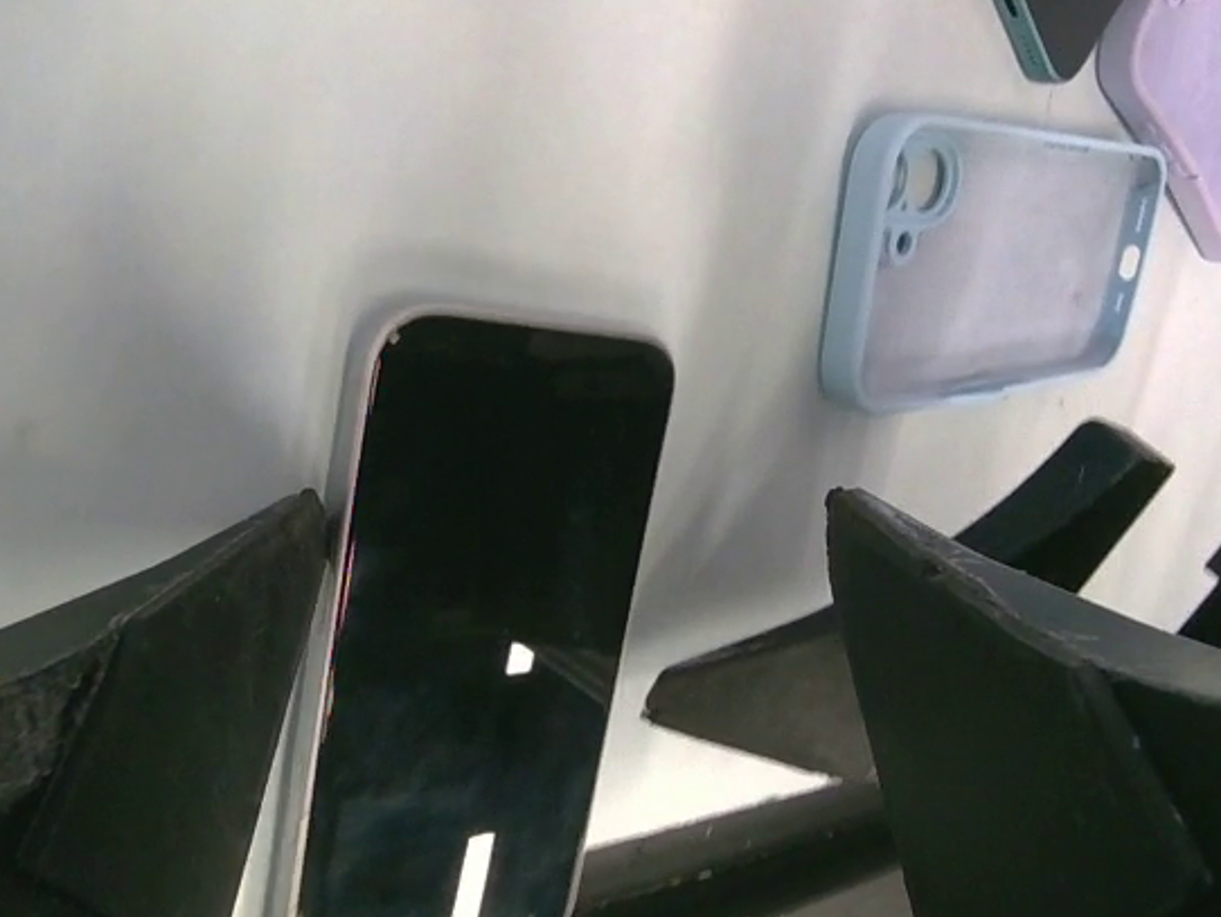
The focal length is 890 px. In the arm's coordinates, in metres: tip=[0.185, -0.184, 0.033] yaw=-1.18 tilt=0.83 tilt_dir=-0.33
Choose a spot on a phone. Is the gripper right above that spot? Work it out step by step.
Phone: at (489, 591)
Spot straight below the gripper: (508, 459)
Gap right in the image ≈ -0.005 m
Gap up in the image ≈ -0.025 m
Image right, in the arm's axes = (cos(yaw), sin(yaw)) = (cos(-1.18), sin(-1.18)) = (0.381, -0.925)
Image up, in the arm's axes = (-sin(yaw), cos(yaw)) = (0.925, 0.381)
Move = gap right × image right + gap up × image up = -0.005 × (0.381, -0.925) + (-0.025) × (0.925, 0.381) = (-0.025, -0.005) m
Goal = tip + move = (0.185, -0.184) + (-0.025, -0.005) = (0.160, -0.189) m
Length of the move = √((-0.025)² + (-0.005)²) = 0.025 m
Lined up (within 0.02 m)? 0.025 ≥ 0.02, so no
